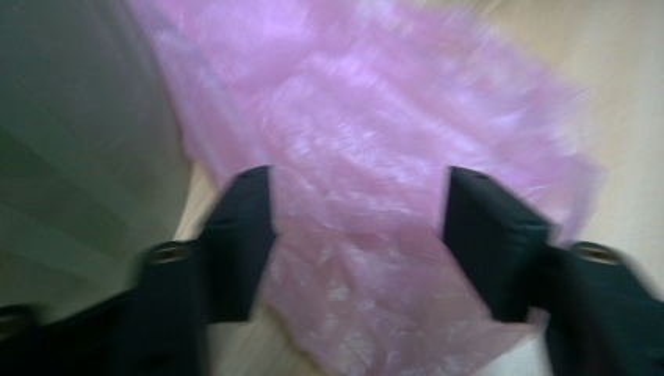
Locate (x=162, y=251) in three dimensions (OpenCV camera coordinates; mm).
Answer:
(-35, 13, 69)

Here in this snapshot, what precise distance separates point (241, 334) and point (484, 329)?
0.070m

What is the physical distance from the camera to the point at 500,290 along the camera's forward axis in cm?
7.4

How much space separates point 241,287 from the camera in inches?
2.83

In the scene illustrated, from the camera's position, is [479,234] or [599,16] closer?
[479,234]

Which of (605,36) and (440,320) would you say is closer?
(440,320)

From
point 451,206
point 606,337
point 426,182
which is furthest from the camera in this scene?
point 426,182

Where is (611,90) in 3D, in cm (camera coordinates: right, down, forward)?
(12.7, -4.5, 15.3)

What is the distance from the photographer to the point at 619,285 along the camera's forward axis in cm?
5.9

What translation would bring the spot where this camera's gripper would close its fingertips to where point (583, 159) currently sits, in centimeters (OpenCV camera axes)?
(9.2, -1.9, 2.3)

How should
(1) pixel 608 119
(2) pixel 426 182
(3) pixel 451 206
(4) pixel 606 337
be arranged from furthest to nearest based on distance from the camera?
(1) pixel 608 119 → (2) pixel 426 182 → (3) pixel 451 206 → (4) pixel 606 337

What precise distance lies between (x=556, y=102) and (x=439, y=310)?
0.361 ft

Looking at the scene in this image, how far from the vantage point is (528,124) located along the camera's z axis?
13.8 centimetres

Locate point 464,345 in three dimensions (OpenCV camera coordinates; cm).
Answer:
(3.7, 4.4, 9.5)

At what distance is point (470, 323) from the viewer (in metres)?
0.096

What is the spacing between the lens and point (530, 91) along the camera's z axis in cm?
15.2

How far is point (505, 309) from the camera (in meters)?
0.074

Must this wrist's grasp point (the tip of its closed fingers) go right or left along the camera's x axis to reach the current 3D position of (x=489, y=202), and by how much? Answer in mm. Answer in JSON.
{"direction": "right", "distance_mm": 28}

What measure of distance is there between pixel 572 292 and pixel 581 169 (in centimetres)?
8.9

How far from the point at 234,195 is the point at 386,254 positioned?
5.1 cm

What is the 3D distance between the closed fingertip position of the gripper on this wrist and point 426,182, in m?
0.027

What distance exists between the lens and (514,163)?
0.410 ft

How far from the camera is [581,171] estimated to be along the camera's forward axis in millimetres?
128

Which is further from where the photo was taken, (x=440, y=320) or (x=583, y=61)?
(x=583, y=61)

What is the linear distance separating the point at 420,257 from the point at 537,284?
0.125ft

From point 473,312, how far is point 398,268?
0.024 m

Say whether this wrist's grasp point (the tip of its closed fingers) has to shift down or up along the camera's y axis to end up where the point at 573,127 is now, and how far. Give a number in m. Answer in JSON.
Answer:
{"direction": "up", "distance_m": 0.033}
